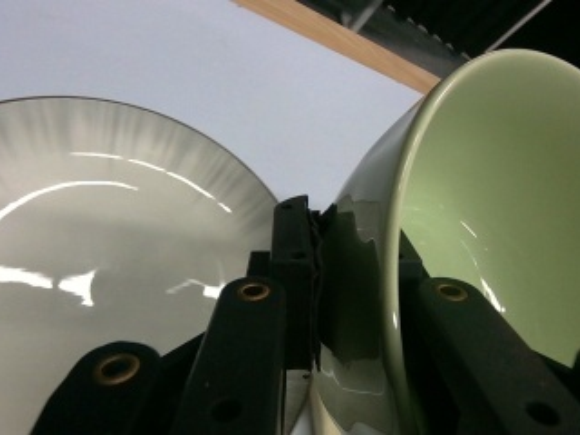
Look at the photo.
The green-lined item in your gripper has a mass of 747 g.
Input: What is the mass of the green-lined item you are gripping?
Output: The green-lined item has a mass of 747 g.
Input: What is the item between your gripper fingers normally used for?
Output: Holding food or liquid
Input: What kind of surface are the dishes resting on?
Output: They are on a plain, pale surface with a wooden strip along its far edge.
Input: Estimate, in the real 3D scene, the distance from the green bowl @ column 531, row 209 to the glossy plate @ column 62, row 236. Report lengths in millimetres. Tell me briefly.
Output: Looks like 206 millimetres.
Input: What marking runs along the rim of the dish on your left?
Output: A thin dark line
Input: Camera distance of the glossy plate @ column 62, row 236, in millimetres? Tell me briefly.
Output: Around 174 millimetres.
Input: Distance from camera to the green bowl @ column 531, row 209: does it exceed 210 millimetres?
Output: No.
